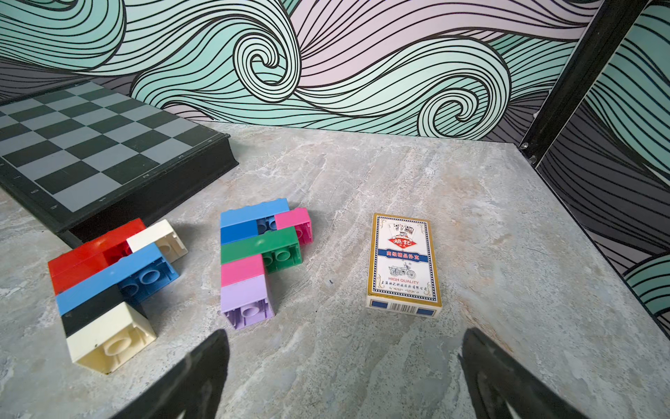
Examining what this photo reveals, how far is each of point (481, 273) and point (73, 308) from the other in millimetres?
326

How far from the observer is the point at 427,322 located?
7.34 inches

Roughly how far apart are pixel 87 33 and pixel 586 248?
757 millimetres

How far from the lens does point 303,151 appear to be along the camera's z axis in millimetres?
369

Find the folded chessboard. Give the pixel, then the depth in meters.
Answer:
[90, 145], 0.272 meters

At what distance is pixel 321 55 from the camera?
1.261 ft

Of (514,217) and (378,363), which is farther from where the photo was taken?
(514,217)

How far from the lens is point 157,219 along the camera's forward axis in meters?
0.25

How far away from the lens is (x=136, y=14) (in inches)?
14.24

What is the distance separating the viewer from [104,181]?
23.1 centimetres

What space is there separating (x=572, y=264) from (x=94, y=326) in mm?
411

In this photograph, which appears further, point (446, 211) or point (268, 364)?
point (446, 211)

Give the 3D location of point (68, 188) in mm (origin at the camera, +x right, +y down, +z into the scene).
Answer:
(-260, -16, 224)

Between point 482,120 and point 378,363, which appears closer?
point 378,363

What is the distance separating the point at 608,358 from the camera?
182mm

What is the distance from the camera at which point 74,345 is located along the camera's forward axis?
0.15 m

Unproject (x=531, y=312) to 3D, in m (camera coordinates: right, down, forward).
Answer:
(0.166, 0.087, 0.206)

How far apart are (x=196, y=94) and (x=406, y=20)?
37.5 cm
